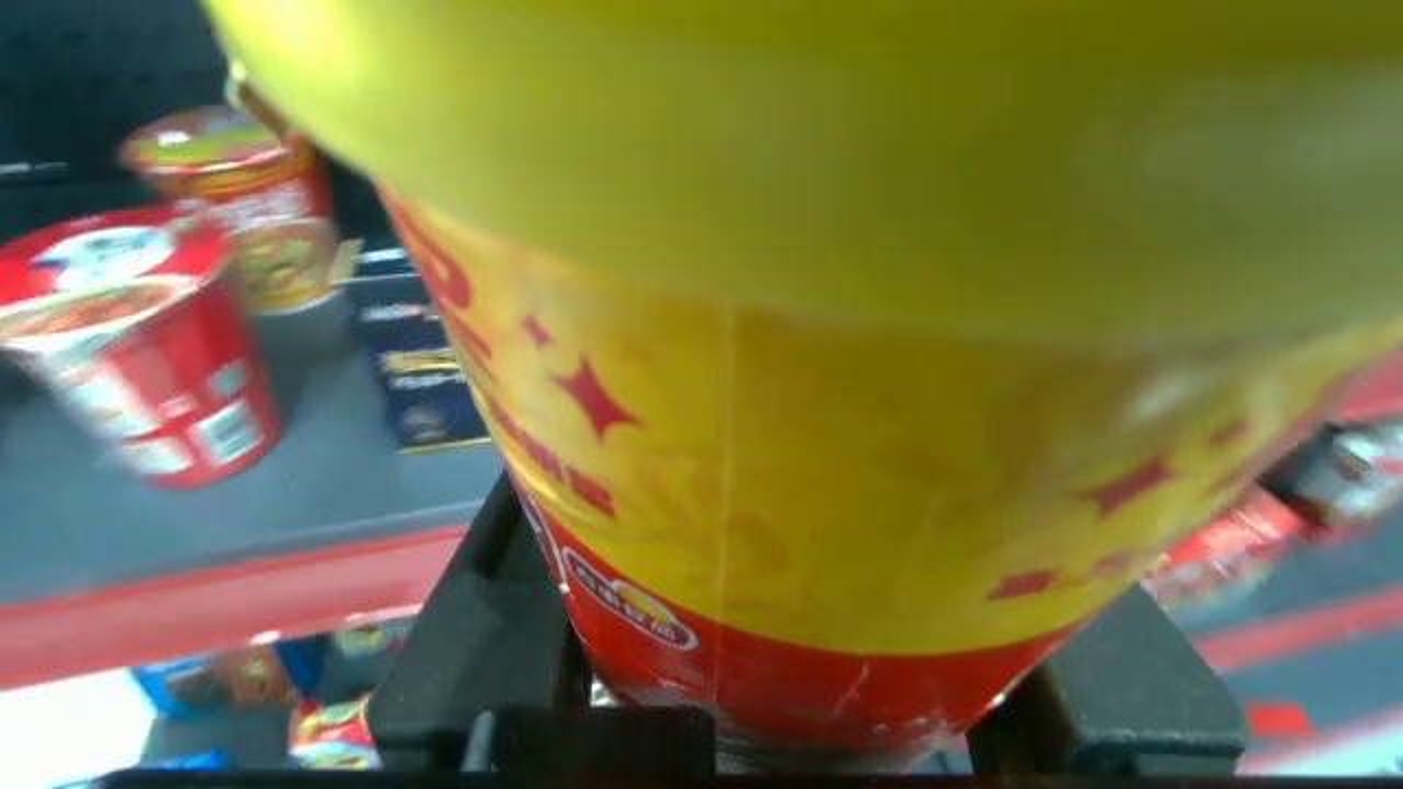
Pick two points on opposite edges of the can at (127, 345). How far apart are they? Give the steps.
Physical size ≈ 12.8 cm
Endpoints: (90, 216), (169, 485)
Size in the image = √((169 - 90)² + (485 - 216)²) = 280 px
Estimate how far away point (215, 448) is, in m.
0.34
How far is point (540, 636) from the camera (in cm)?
7.8
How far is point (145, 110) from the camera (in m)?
0.46
